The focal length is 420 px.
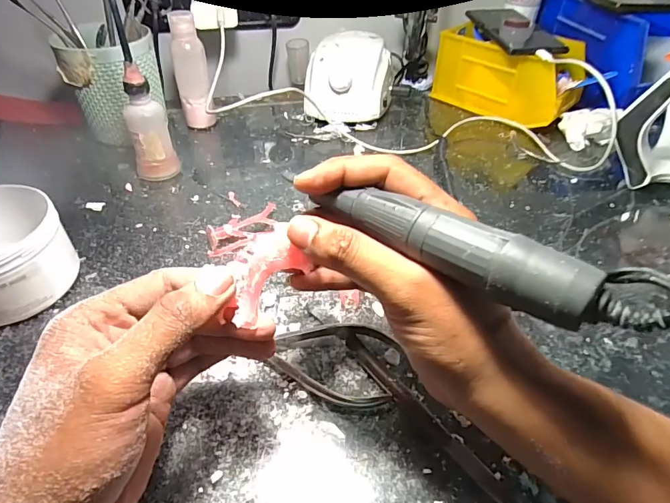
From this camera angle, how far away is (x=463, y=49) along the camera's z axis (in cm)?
54.2

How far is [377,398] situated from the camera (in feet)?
0.883

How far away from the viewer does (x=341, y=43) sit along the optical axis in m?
0.540

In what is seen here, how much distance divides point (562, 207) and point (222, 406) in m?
0.367

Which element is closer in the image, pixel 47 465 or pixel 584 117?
pixel 47 465

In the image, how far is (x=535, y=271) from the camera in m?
0.159

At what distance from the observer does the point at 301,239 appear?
0.683 feet

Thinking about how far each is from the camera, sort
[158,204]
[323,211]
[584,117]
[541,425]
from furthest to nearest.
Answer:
[584,117] → [158,204] → [323,211] → [541,425]

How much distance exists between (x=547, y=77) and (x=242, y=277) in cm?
46.1

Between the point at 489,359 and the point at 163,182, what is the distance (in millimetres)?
373

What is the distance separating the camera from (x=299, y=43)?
1.854ft

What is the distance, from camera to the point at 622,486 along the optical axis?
0.575 ft

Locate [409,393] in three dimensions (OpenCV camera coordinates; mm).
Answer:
(46, 87, 261)

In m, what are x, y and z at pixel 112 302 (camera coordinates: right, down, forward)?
(-0.104, 0.024, 0.198)

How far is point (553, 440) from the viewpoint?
0.184 meters

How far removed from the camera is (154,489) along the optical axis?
227 millimetres

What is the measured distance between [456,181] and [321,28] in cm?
30.9

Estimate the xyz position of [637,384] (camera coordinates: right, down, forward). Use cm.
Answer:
(19.9, 8.8, 28.1)

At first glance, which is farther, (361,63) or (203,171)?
(361,63)

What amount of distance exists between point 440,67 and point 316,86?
0.597 ft

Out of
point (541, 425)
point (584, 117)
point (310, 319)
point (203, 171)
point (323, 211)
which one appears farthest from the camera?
point (584, 117)

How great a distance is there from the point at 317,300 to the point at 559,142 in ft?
1.300

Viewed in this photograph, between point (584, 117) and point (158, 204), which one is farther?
point (584, 117)
